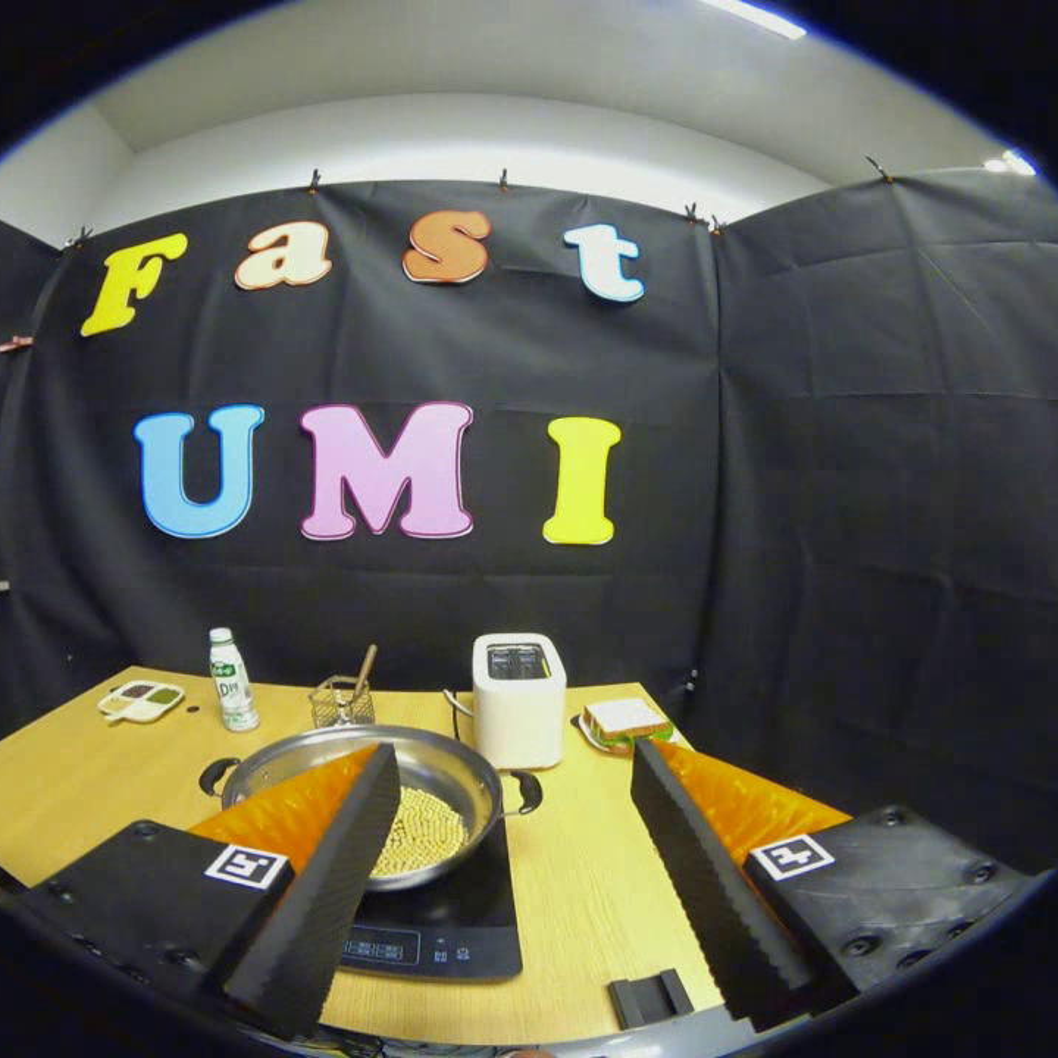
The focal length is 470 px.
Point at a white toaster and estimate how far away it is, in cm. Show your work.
Location: (520, 697)
Opposite edges: (475, 701), (565, 701)
Size in pixels = 565 - 475 = 90 px
Physical size ≈ 12.1 cm
Depth = focal length × physical size / size in pixels = 470 × 12.1 / 90 = 63.2 cm
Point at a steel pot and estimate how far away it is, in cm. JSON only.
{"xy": [448, 766], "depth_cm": 48.2}
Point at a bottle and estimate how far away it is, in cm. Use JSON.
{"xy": [231, 681], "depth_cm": 65.3}
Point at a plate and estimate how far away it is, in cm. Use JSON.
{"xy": [592, 733], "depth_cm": 68.9}
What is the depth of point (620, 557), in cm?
107.8
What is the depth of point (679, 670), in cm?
114.3
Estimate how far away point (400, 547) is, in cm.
99.8
